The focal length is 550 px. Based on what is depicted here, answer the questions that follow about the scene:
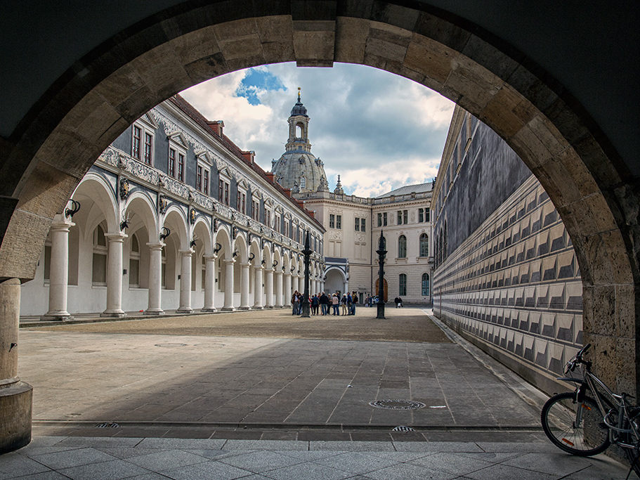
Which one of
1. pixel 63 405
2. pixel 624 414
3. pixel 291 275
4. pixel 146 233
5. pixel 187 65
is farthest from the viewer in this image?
pixel 291 275

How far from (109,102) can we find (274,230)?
1744 inches

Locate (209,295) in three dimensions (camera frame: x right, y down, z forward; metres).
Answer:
(-6.88, 3.44, 34.31)

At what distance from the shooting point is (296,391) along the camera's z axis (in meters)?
7.08

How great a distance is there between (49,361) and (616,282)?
8.87m

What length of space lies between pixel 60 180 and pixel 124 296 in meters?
25.0

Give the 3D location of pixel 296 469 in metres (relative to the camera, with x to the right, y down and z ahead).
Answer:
(-0.17, 1.66, 4.01)

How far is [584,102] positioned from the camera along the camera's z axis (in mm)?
4391

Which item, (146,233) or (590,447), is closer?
(590,447)

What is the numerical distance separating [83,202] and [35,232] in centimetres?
2159

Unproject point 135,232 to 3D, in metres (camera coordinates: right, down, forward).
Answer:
(-10.24, -0.39, 30.76)

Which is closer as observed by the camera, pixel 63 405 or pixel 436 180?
pixel 63 405

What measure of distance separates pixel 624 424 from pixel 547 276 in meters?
3.50

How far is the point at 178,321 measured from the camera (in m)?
24.1

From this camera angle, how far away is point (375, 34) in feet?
15.2

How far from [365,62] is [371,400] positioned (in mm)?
3852

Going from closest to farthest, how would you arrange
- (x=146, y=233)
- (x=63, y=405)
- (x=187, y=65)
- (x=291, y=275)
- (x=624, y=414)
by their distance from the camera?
(x=624, y=414), (x=187, y=65), (x=63, y=405), (x=146, y=233), (x=291, y=275)

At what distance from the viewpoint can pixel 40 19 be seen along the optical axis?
4.60 m

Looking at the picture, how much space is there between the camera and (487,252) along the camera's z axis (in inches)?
517

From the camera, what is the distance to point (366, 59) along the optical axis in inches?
201

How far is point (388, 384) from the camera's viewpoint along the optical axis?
25.7ft

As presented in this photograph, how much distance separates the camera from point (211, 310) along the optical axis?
112 feet
